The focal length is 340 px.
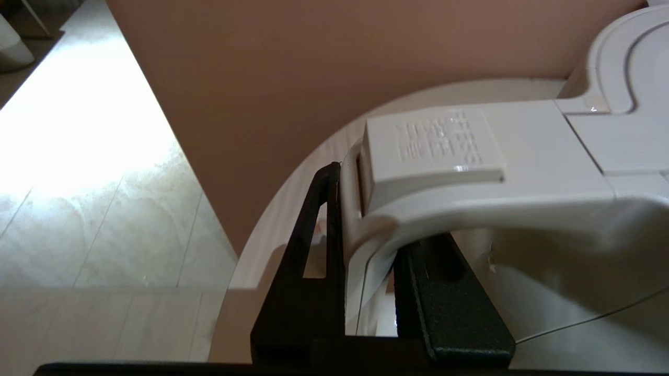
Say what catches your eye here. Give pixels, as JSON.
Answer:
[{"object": "handle", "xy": [470, 172]}]

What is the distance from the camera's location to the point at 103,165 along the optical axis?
1.393m

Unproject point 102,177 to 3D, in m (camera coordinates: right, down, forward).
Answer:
(-0.934, -0.064, 1.362)

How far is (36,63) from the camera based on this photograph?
174.7 centimetres

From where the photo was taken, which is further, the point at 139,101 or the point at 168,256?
the point at 139,101

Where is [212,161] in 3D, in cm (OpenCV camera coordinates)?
(-20.0, -5.3, 56.1)

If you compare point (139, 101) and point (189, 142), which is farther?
point (139, 101)

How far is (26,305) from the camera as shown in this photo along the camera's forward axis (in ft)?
3.478

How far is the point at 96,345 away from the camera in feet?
3.289

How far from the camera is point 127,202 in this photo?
1.292 meters

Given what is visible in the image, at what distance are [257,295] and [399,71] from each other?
0.302 m

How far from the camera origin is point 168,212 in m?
1.267

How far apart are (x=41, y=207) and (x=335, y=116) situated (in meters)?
1.385

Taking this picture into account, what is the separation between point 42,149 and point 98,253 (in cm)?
63.7

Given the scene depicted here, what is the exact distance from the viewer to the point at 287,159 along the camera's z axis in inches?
21.69

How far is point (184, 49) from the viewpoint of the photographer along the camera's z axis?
397mm

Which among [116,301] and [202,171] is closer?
[202,171]

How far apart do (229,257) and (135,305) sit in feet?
1.021
